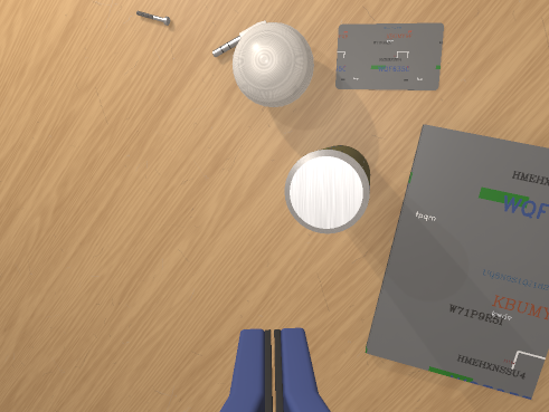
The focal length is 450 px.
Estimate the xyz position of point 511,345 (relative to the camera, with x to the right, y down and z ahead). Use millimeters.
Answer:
(204, 120, 390)

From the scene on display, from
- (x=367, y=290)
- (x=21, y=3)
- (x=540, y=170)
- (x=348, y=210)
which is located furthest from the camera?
(x=21, y=3)

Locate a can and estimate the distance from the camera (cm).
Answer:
(329, 189), 27.8 cm

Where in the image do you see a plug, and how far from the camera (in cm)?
(233, 41), 40.2 cm

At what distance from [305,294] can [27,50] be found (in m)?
0.366

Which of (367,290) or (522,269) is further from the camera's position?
(367,290)

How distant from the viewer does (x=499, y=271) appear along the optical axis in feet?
1.255

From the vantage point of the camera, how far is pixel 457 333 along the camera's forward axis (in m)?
0.397

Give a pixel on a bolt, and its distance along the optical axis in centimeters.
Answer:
(149, 16), 41.7 centimeters

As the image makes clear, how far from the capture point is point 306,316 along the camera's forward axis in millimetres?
435

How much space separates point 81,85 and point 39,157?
0.293 feet

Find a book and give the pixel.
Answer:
[474, 262]

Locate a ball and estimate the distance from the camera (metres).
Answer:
(273, 64), 0.341 metres

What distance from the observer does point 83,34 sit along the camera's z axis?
1.440 feet

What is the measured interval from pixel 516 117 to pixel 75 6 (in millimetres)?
412

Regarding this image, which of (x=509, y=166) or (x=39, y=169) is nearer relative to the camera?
(x=509, y=166)

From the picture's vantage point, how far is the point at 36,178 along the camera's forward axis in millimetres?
474

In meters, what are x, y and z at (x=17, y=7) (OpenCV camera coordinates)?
(-0.254, -0.197, 0.449)

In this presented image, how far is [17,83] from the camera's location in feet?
1.515

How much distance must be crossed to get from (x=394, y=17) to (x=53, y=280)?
42.8 cm

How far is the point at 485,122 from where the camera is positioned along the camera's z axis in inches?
14.85

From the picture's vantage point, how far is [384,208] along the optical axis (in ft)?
1.328

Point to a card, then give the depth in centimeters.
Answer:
(389, 56), 38.4 centimeters
